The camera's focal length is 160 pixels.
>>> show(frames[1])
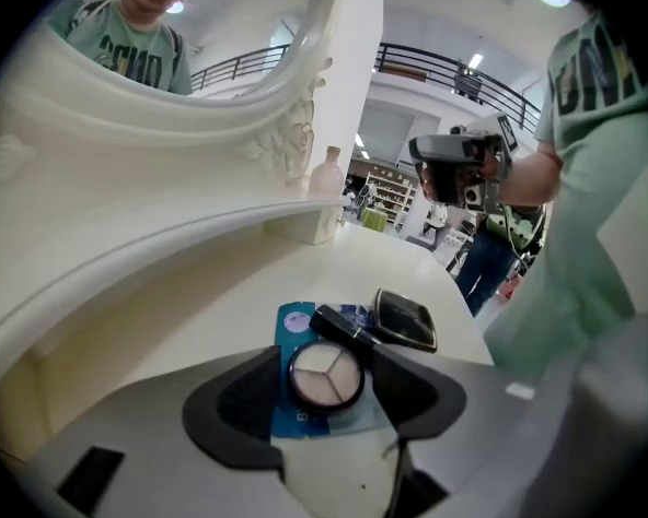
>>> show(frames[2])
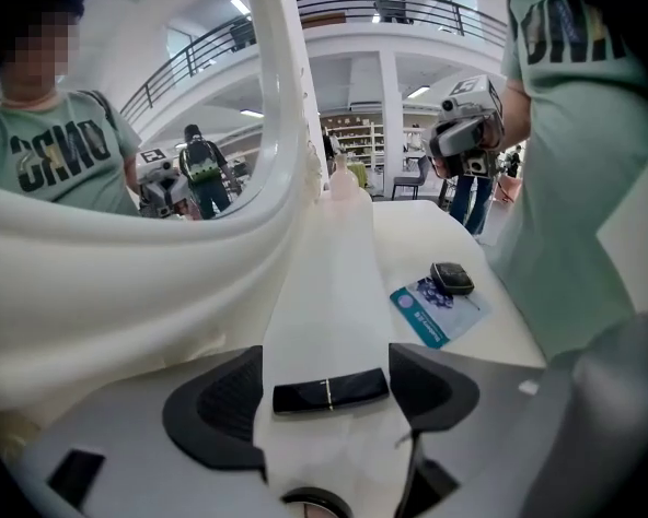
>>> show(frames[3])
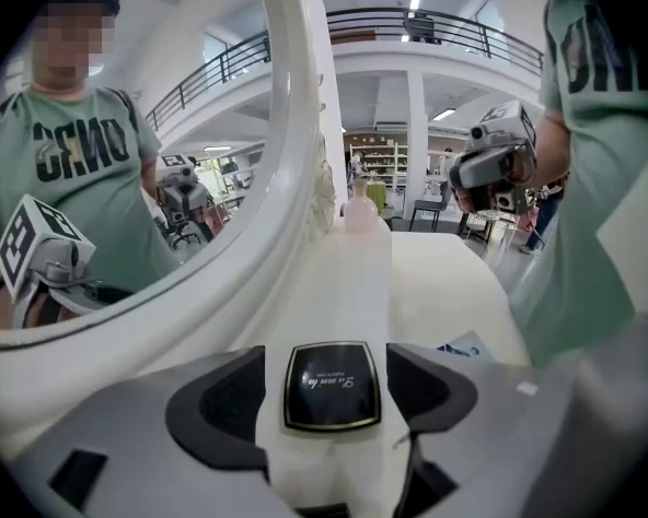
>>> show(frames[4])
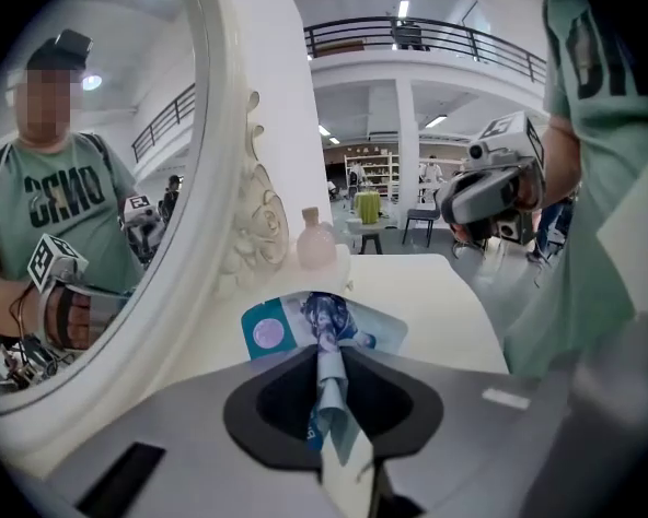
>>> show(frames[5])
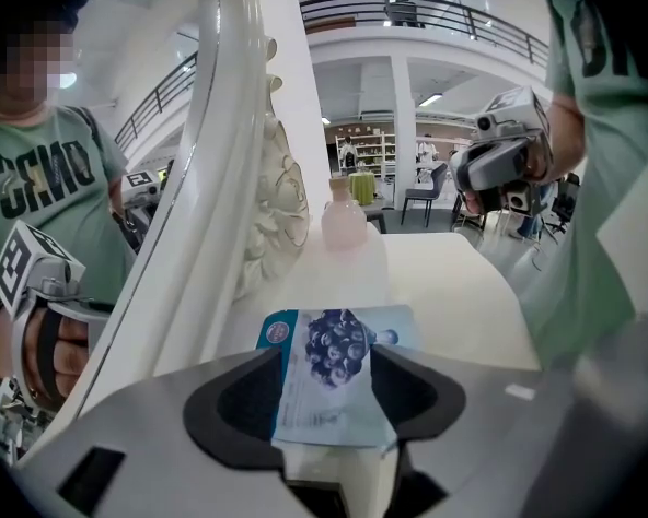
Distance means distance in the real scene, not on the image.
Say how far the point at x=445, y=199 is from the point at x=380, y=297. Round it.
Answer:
About 358 cm apart.
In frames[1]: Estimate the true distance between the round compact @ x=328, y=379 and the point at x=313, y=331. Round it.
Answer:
Roughly 5 cm in a straight line.
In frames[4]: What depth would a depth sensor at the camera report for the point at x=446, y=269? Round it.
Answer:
About 39 cm.
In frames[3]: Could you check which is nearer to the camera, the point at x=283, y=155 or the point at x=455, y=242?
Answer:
The point at x=283, y=155 is in front.
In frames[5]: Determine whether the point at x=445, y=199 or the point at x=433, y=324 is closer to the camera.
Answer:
The point at x=433, y=324 is closer.
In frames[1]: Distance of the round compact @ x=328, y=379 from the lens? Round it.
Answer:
Approximately 9 cm.
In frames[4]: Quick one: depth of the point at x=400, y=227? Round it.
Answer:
About 263 cm from the camera.
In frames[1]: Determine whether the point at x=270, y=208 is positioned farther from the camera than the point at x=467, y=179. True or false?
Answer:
False
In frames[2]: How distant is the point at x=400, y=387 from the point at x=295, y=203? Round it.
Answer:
Best guess: 20 cm.
